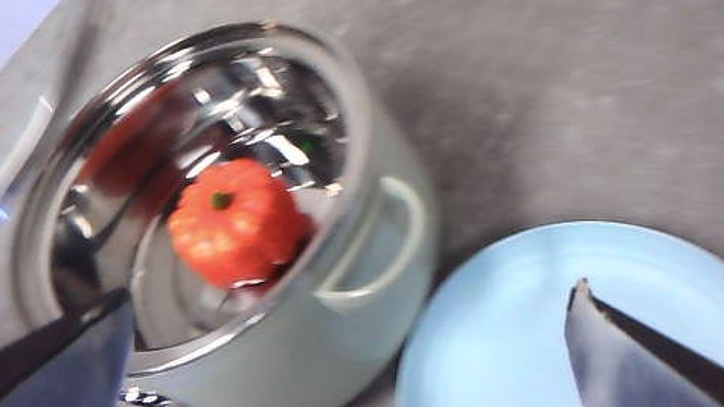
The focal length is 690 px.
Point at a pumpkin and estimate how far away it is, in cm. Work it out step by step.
Position in the image: (235, 223)
Edges: (192, 271), (282, 180)
Size in pixels = √((282 - 192)² + (271 - 180)²) = 128 px
True size ≈ 7.6 cm
Distance = focal length · true size / size in pixels = 690 · 7.6 / 128 = 41.0 cm
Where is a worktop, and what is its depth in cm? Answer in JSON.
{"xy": [583, 23], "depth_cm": 50.5}
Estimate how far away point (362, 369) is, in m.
0.382
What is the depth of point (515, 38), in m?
0.524
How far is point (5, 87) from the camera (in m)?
0.803
